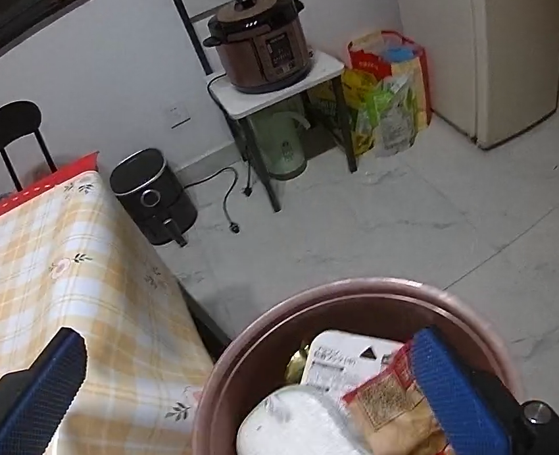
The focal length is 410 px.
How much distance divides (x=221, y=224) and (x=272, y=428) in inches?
47.55

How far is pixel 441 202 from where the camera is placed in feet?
4.142

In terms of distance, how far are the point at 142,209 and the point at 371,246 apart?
30.98 inches

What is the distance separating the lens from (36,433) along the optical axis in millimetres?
76

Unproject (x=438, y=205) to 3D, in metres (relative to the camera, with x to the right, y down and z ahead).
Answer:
(0.525, -0.068, 1.258)

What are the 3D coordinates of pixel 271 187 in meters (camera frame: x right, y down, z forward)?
(-0.026, -0.138, 1.395)

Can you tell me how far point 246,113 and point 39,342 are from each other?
3.034 feet

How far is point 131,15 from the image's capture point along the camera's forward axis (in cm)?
117.1

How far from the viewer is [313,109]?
1.512m

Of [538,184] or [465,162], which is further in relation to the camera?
[465,162]

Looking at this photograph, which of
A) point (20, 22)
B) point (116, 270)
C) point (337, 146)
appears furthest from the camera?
point (337, 146)

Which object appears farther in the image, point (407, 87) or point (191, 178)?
point (191, 178)

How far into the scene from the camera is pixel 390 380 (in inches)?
12.14

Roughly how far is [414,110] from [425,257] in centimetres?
59.8

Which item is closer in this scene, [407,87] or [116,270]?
[116,270]

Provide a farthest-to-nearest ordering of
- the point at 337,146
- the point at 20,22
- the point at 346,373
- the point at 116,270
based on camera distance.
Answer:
the point at 337,146
the point at 20,22
the point at 116,270
the point at 346,373

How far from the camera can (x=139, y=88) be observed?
4.444ft

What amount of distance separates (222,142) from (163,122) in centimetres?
26.9

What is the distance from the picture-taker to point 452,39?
1.172m

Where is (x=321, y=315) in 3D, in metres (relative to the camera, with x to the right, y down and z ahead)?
(0.038, 0.079, 0.359)

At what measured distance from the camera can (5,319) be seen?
0.396 m

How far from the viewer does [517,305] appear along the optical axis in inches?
37.68

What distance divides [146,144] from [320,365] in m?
1.363
